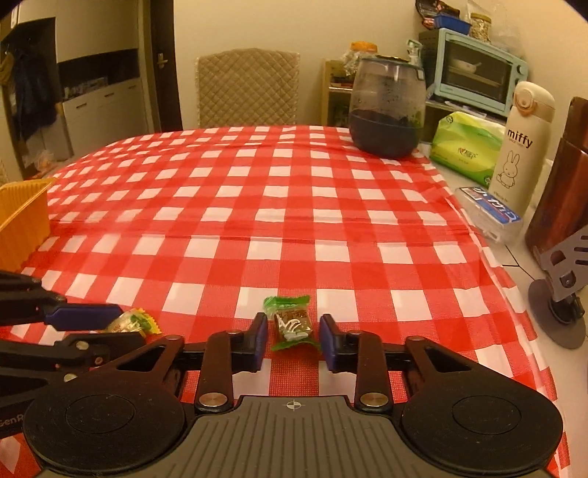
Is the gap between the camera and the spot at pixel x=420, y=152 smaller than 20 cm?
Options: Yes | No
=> No
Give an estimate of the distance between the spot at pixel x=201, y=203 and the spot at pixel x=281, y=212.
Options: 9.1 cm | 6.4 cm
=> 9.1 cm
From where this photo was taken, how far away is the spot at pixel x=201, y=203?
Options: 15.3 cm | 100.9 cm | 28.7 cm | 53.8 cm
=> 28.7 cm
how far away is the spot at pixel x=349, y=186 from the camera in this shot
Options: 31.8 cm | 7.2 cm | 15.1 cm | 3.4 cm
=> 31.8 cm
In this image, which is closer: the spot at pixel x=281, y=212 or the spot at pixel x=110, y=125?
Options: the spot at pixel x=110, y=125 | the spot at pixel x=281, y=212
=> the spot at pixel x=281, y=212
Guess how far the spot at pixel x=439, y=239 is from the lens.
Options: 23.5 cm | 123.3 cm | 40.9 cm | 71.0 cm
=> 23.5 cm
